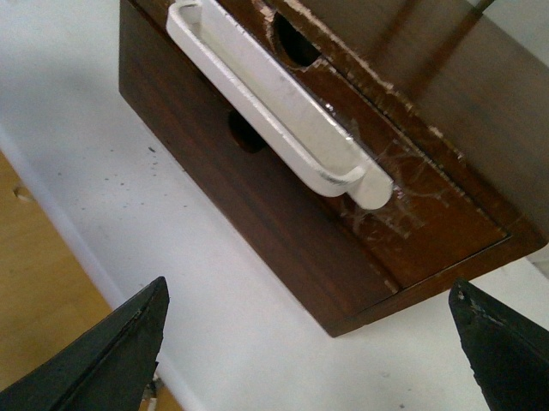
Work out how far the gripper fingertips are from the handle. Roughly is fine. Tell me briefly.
6 inches from the fingertips.
